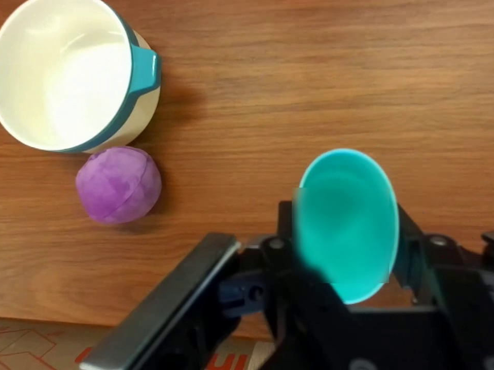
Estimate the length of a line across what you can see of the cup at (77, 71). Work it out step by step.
Actual span ≈ 12.5 cm
Edges: (15, 137), (124, 22)
Span in pixels = sqrt((124 - 15)^2 + (137 - 22)^2) = 158 px
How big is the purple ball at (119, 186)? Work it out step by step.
Actual span ≈ 5.9 cm
Edges: (106, 149), (132, 220)
Span in pixels = sqrt((132 - 106)^2 + (220 - 149)^2) = 76 px
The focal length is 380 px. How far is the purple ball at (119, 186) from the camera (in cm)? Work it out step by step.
Distance from the camera = focal length * actual span / span in pixels = 380 * 5.9 / 76 = 29.5 cm
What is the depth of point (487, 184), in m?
0.293
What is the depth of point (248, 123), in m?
0.327
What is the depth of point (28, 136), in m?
0.306
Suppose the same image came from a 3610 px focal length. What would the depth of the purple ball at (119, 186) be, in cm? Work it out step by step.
Distance from the camera = focal length * actual span / span in pixels = 3610 * 5.9 / 76 = 280.2 cm
